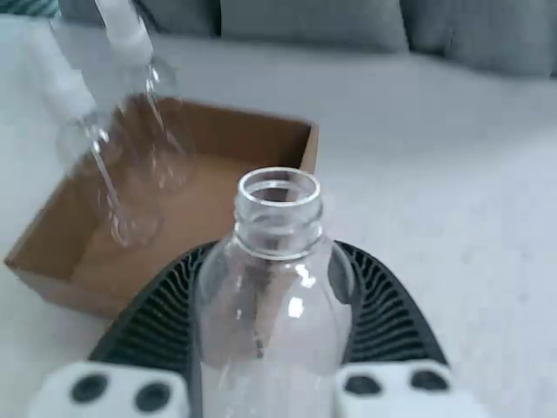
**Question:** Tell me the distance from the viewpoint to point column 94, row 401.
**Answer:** Point column 94, row 401 sits about 71 mm away.

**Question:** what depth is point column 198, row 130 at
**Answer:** I'd estimate 354 mm.

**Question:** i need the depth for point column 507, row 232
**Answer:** I'd estimate 317 mm.

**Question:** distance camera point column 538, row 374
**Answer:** It's roughly 249 mm from the lens.

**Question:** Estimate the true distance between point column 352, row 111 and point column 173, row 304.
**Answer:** They're about 363 mm apart.

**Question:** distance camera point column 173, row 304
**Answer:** Point column 173, row 304 sits about 101 mm away.

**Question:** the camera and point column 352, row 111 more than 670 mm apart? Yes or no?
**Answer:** no

